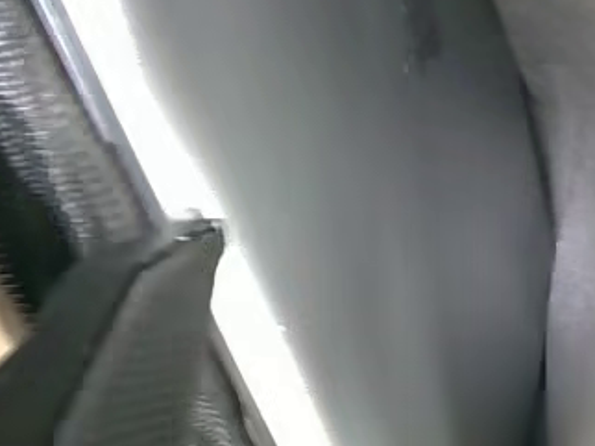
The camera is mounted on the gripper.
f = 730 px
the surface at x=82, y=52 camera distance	93 millimeters
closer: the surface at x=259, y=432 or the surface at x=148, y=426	the surface at x=148, y=426
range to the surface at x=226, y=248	101 millimeters
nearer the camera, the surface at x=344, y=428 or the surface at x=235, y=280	the surface at x=235, y=280
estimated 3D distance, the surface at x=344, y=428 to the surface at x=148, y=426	54 millimeters
